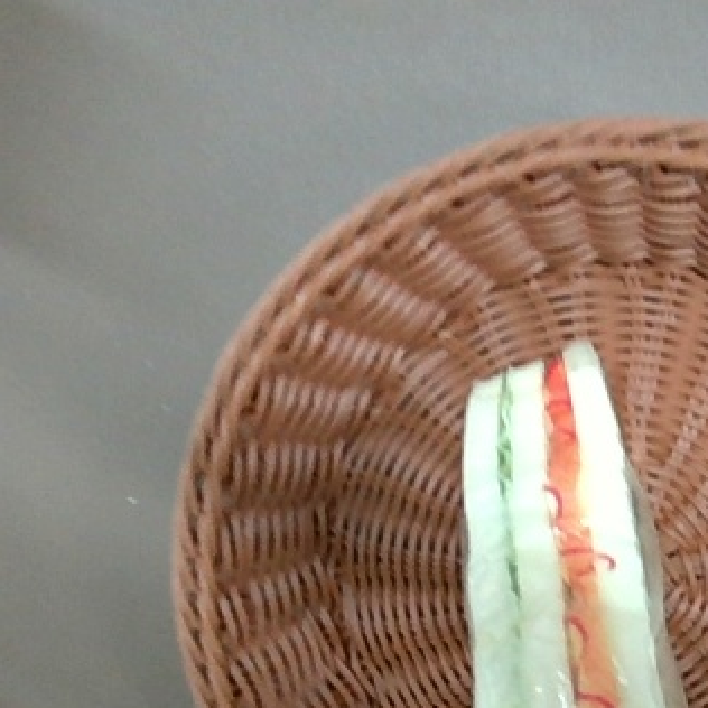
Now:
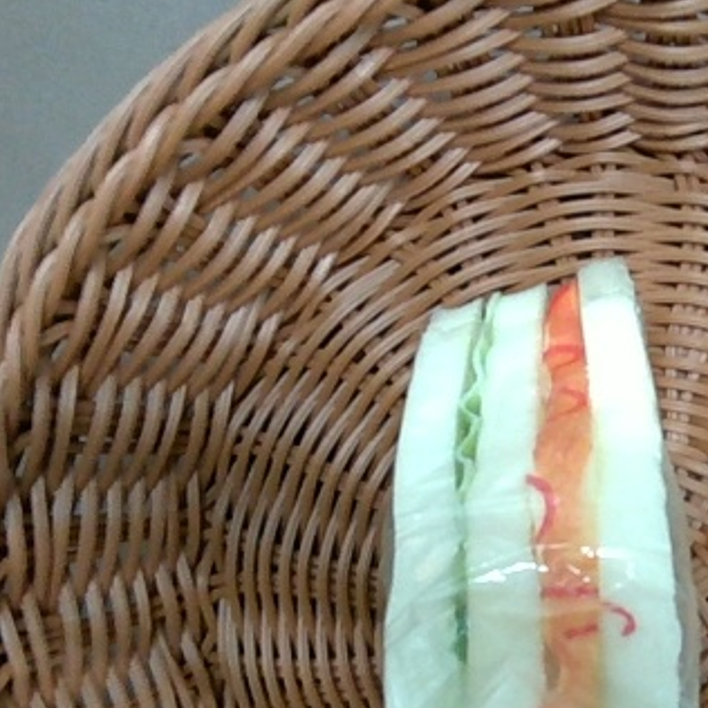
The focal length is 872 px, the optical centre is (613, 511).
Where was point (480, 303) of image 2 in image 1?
[502, 376]
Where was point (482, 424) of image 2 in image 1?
[512, 455]
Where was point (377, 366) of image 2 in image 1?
[437, 419]
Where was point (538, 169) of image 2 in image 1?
[534, 281]
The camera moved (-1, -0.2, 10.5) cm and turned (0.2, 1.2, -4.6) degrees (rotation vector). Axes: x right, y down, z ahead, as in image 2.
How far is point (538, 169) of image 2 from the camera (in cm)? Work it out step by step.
Same point in image 1: (534, 281)
Lens distortion: small
Without the rotation = (534, 281) rotated by (-0.2, -1.2, 4.6) degrees = (534, 277)
Shift in y = 277 − 169 = 108 px
Pixels from centre = 277 − 511 = -234 px
Depth = (focal length × move down − pixels from centre × move ahead) ÷ shift = (872 × (-0.2) − (-234) × 10.5) ÷ 108 = (-174.4 − (-2457)) ÷ 108 = 2282.6 ÷ 108 = 21.1 cm
